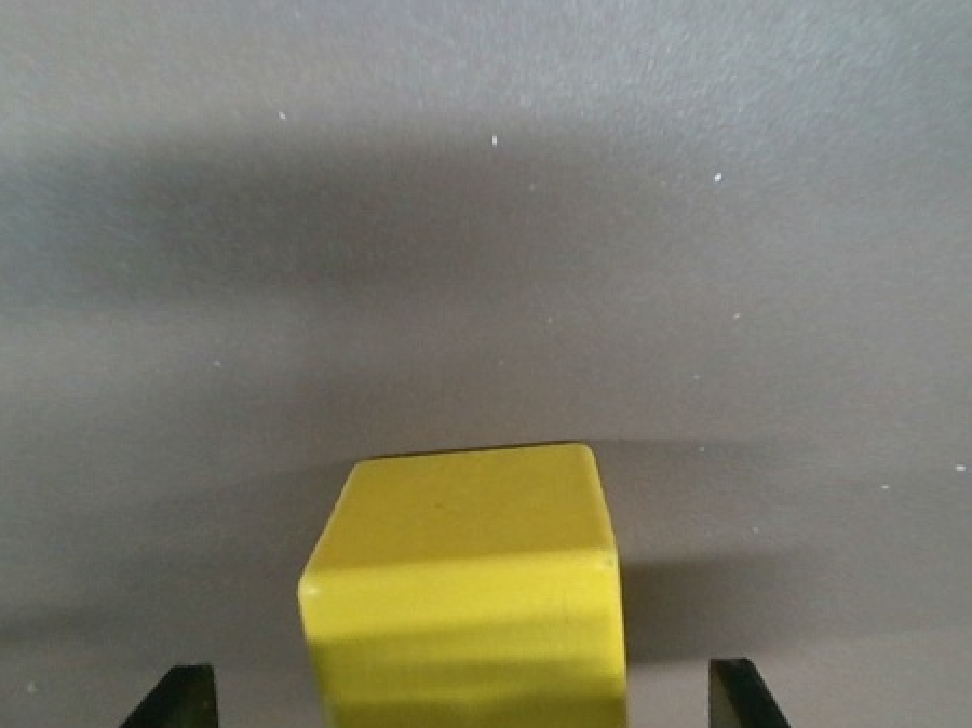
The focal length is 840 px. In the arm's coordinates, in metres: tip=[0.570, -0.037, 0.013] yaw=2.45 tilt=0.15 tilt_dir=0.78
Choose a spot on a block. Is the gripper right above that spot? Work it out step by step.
Block: at (471, 651)
Spot straight below the gripper: (464, 679)
Offset right in the picture ≈ 0.003 m
Offset up in the picture ≈ 0.022 m
Picture right, in the arm's axes = (cos(yaw), sin(yaw)) = (cos(2.45), sin(2.45)) = (-0.770, 0.638)
Picture up, in the arm's axes = (-sin(yaw), cos(yaw)) = (-0.638, -0.770)
Move = offset right × picture right + offset up × picture up = 0.003 × (-0.770, 0.638) + 0.022 × (-0.638, -0.770) = (-0.016, -0.015) m
Goal = tip + move = (0.570, -0.037) + (-0.016, -0.015) = (0.554, -0.052) m
Distance to move = √((-0.016)² + (-0.015)²) = 0.022 m
Lined up (within 0.02 m)? 0.022 ≥ 0.02, so no
